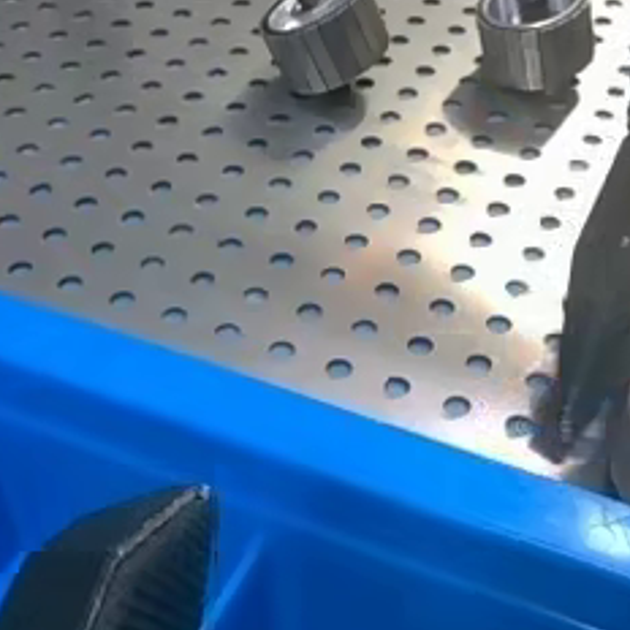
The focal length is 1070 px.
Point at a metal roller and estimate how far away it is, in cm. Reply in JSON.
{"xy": [324, 33], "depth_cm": 31.9}
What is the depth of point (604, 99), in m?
0.351
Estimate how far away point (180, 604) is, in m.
0.092
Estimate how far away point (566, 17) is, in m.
0.330
